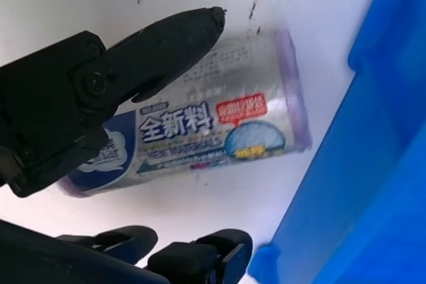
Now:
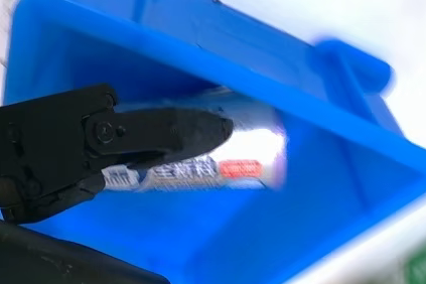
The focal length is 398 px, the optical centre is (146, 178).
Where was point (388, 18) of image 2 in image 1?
out of view
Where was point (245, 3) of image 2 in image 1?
out of view
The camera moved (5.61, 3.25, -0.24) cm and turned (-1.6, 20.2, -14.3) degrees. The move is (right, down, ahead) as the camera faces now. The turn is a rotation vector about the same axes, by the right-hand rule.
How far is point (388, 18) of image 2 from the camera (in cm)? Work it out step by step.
Same point in image 1: out of view, so can't triangulate
Depth by eye ≈ 17.1 cm
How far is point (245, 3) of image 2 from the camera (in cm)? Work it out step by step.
Same point in image 1: out of view, so can't triangulate
Depth by eye ≈ 17.4 cm
